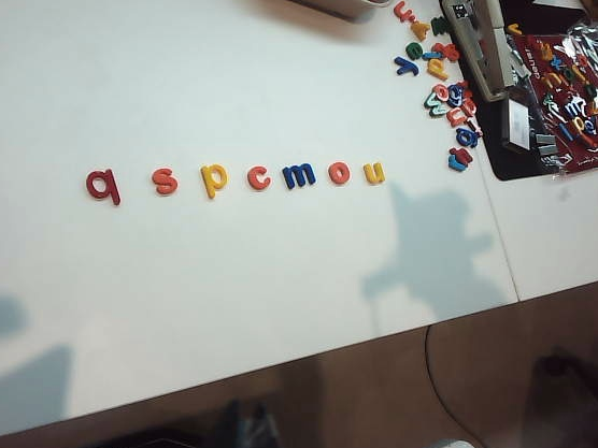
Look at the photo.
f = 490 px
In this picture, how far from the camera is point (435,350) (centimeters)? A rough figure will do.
146 centimeters
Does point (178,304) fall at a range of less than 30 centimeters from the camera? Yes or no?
no
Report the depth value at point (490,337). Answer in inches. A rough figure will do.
62 inches
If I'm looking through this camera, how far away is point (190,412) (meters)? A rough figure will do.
1.10 meters
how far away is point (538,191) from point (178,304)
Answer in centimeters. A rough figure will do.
53 centimeters
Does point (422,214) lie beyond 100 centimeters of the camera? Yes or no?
no
